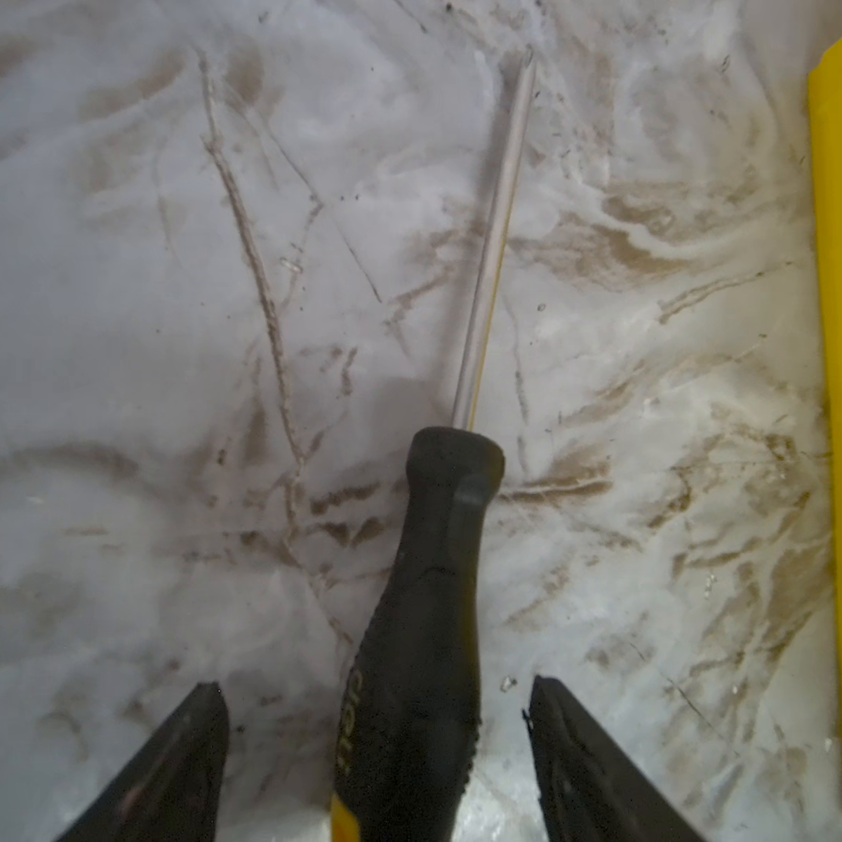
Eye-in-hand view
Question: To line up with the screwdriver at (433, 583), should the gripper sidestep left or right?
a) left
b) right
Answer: b) right

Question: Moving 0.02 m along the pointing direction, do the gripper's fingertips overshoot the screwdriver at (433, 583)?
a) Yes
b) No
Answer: a) Yes

